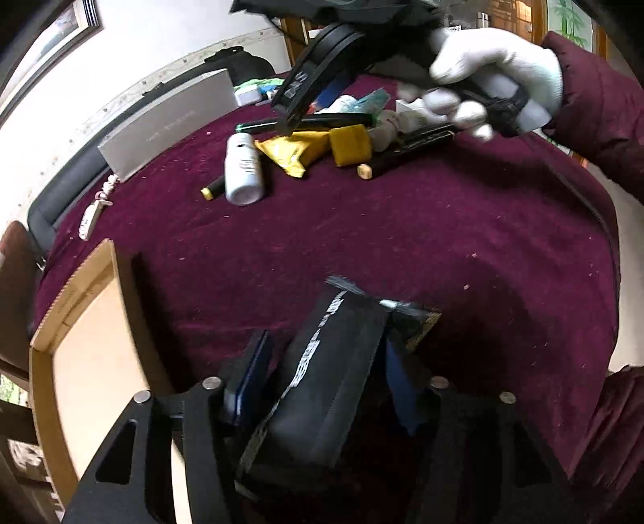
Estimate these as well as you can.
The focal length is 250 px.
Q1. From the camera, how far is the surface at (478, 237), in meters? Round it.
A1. Approximately 0.16 m.

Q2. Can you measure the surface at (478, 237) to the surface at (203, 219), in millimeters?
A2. Approximately 237 mm.

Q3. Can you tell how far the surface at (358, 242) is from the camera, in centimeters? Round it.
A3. Approximately 17 cm.

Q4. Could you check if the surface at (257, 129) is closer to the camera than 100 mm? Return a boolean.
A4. False

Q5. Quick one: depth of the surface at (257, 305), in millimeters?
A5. Approximately 153 mm.

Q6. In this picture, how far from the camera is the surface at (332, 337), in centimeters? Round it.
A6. Approximately 11 cm.

